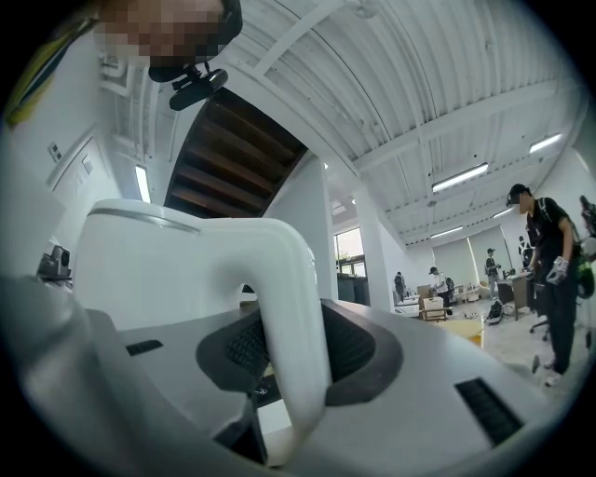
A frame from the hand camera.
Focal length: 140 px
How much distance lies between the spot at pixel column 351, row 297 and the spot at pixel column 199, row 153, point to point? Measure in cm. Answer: 249.0 cm
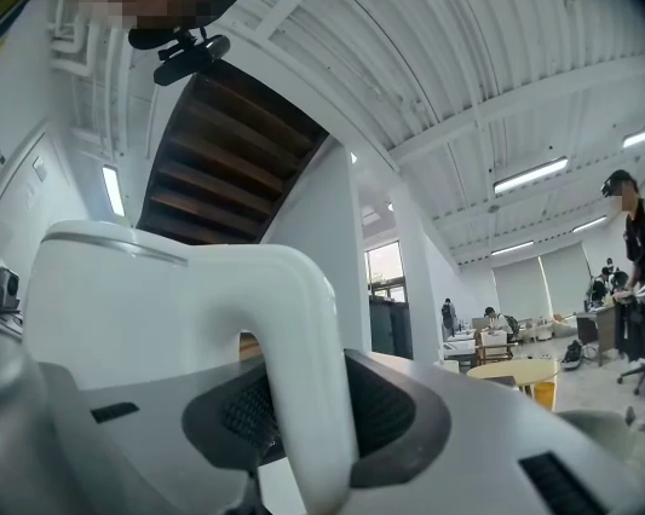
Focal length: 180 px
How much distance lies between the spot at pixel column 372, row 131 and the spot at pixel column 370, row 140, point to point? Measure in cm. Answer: 30.2 cm
